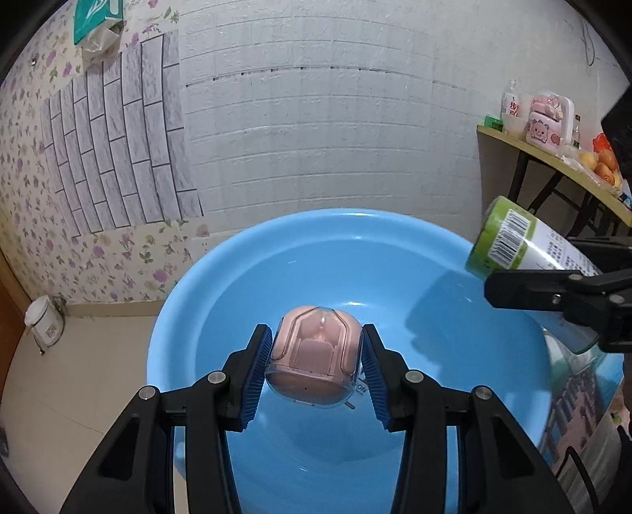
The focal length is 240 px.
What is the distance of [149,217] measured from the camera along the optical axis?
655mm

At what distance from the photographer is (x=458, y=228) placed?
2.763ft

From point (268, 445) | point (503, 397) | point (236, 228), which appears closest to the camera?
point (503, 397)

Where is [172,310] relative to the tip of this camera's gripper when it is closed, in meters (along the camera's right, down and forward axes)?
(-0.094, -0.007, 0.008)

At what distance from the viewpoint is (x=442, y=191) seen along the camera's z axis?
733mm

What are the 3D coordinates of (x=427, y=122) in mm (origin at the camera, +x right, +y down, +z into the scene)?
(335, -434, 575)

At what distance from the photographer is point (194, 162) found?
579 mm

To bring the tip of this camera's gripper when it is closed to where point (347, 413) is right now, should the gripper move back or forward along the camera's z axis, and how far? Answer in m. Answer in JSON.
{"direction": "forward", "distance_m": 0.035}

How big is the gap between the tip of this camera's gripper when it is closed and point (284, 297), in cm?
10.6

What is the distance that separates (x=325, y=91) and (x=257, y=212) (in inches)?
16.03

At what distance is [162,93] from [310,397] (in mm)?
739

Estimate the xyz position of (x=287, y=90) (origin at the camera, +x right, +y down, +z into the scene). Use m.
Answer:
(-0.071, -0.450, 0.495)

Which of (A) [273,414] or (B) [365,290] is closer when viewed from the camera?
(A) [273,414]

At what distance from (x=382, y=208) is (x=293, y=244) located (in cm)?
60.2

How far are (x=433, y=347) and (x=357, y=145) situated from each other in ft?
1.935

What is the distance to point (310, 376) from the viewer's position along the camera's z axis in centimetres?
8.7

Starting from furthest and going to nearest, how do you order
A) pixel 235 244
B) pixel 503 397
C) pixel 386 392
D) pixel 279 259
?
pixel 279 259 > pixel 235 244 > pixel 503 397 > pixel 386 392

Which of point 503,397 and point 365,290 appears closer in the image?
point 503,397

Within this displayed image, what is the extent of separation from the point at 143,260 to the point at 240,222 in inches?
17.10

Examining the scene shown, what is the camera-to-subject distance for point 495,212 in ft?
0.300

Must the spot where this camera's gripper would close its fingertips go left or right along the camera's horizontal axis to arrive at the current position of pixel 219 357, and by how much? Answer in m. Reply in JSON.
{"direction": "left", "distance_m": 0.072}

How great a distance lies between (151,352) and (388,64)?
2.445 ft

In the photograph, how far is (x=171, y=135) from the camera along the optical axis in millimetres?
511

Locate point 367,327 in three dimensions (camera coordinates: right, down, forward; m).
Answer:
(0.024, 0.028, 0.108)

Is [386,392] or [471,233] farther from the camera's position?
[471,233]

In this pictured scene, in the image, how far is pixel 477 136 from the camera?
598 millimetres

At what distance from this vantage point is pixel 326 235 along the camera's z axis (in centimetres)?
23.6
